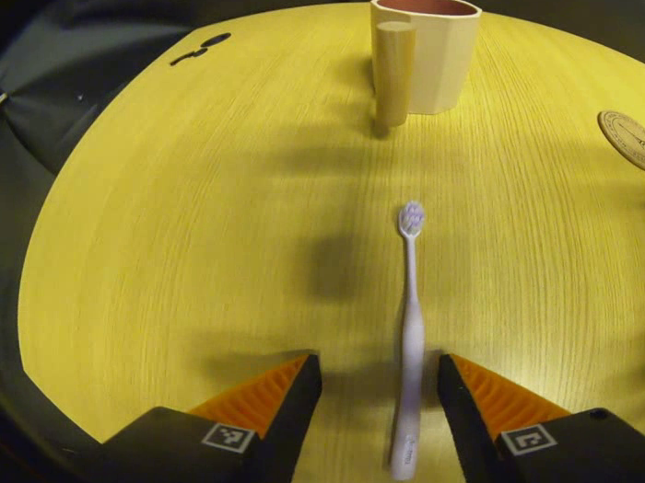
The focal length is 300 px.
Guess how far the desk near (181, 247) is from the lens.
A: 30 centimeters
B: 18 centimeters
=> B: 18 centimeters
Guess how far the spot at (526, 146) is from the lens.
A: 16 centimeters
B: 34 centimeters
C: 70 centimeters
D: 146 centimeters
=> A: 16 centimeters
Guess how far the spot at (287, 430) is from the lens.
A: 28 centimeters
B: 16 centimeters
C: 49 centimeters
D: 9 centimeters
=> D: 9 centimeters
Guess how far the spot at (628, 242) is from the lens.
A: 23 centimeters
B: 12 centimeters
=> B: 12 centimeters
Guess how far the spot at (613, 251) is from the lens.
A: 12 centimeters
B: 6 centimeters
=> A: 12 centimeters
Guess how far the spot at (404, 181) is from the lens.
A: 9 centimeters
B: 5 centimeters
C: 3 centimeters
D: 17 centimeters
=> D: 17 centimeters
